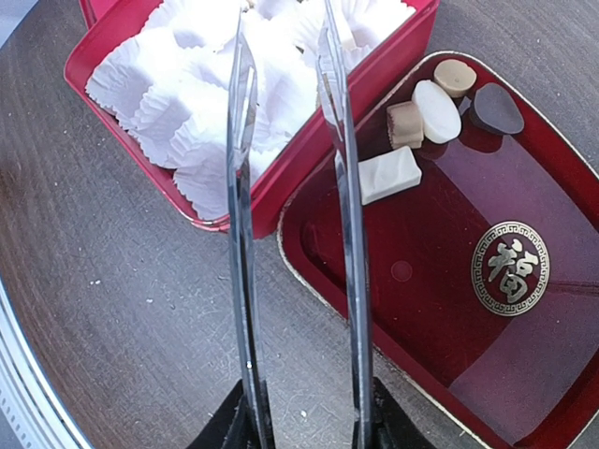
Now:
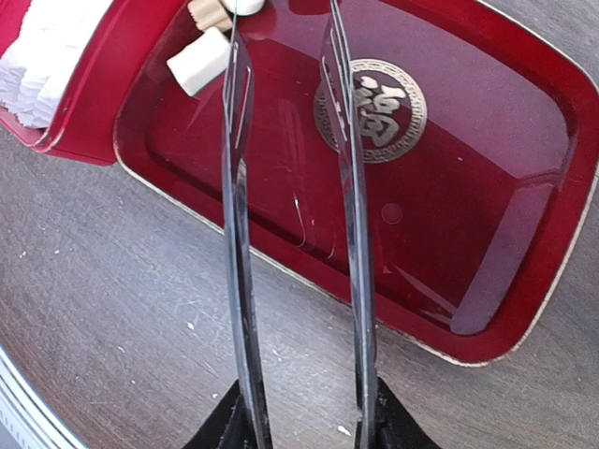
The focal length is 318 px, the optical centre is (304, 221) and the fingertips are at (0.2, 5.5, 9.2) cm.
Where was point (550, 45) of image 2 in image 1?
out of view
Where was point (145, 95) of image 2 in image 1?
[315, 188]
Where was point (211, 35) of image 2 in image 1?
[403, 155]
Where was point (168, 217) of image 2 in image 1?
[311, 316]
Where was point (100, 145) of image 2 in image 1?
[264, 232]
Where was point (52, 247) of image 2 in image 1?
[145, 294]
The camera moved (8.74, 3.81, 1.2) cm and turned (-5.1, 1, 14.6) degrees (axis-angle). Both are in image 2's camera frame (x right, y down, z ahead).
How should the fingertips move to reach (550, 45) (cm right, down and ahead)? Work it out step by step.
In image 1: out of view, so can't triangulate
Depth by eye ~ 11.2 cm
Right of the camera ~ 12.8 cm
Down from the camera ~ -9.2 cm
Offset = (right, down, depth) - fingertips = (12.8, -9.2, 11.2) - (0.2, 5.5, 9.2) = (12.6, -14.7, 2.0) cm
Is that point where the fingertips would close? no
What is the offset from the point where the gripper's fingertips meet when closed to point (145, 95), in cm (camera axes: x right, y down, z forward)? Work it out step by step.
In image 1: (315, 188)
Lens distortion: too large to triangulate
Depth by eye ~ 15.5 cm
Right of the camera ~ -9.0 cm
Down from the camera ~ -7.1 cm
Offset = (right, down, depth) - fingertips = (-9.0, -7.1, 15.5) - (0.2, 5.5, 9.2) = (-9.2, -12.6, 6.3) cm
Is that point where the fingertips would close? no
